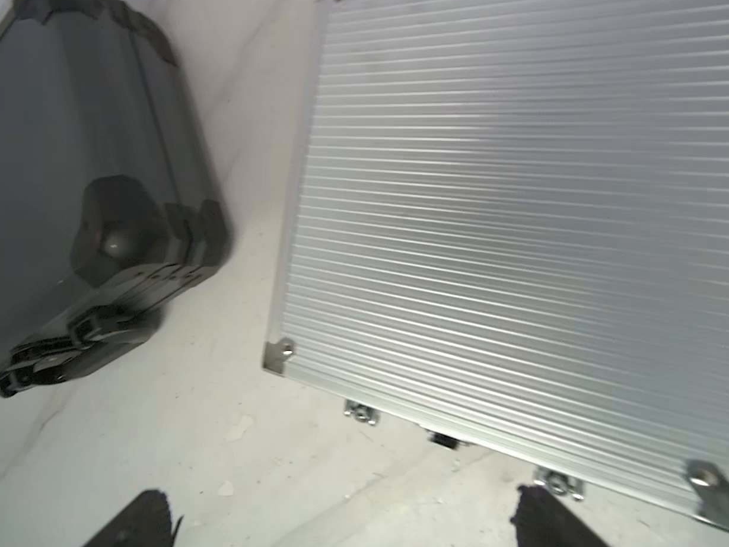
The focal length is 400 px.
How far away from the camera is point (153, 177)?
0.262m

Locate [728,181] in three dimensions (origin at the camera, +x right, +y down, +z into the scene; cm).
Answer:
(13.0, -3.0, 15.2)

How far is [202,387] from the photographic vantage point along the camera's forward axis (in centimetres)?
32.6

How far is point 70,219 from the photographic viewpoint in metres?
0.246

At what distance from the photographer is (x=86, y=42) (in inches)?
10.38

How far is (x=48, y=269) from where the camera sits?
0.835ft

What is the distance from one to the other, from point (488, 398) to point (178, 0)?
0.403 meters

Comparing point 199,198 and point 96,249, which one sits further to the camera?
point 199,198

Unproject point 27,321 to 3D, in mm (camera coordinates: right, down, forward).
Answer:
(-237, 31, 264)

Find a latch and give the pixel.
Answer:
(556, 483)

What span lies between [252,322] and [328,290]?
0.119 m

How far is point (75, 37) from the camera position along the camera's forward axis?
262mm

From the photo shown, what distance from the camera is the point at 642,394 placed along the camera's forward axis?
158mm

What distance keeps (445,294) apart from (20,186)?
1.004 feet

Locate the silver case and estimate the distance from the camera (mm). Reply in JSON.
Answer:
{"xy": [548, 213], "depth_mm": 175}

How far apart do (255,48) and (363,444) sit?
294mm

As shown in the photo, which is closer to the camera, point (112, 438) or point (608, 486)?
point (608, 486)

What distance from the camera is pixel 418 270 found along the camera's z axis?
19.5 cm
